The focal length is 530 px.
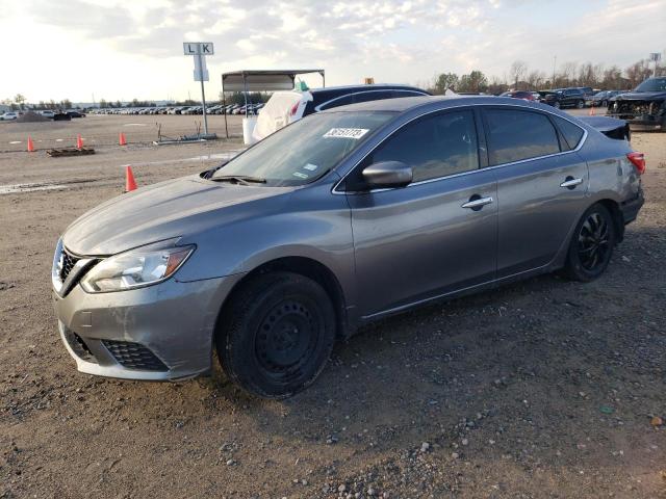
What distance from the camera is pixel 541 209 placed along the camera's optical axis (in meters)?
4.16

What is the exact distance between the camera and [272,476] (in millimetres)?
2529

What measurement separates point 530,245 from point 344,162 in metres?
1.77

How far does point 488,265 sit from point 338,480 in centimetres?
208

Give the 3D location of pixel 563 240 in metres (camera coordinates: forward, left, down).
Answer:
(4.43, -1.94, -0.07)

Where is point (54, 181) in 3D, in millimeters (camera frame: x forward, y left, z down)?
(12445, 6586, -1613)

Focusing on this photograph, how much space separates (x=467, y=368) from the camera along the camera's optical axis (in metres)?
3.41

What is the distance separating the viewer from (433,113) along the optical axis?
3768 millimetres

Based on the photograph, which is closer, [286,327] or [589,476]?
[589,476]

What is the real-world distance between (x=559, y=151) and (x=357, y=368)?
253cm

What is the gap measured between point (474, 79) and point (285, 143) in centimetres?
6759

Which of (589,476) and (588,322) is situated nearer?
(589,476)

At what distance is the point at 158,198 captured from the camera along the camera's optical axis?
3592mm

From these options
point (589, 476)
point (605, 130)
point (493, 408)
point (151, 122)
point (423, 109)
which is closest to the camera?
point (589, 476)

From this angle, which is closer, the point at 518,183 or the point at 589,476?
the point at 589,476

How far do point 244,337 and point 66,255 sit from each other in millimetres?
1212

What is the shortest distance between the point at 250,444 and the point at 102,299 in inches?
42.7

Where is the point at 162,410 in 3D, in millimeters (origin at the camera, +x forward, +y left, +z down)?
(3096, 1001, 946)

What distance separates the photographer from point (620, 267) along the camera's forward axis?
203 inches

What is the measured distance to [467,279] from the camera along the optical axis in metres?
3.85

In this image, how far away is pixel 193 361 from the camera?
281cm

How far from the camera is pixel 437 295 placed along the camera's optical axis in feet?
12.2

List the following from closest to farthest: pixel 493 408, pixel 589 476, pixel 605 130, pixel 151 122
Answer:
pixel 589 476 < pixel 493 408 < pixel 605 130 < pixel 151 122
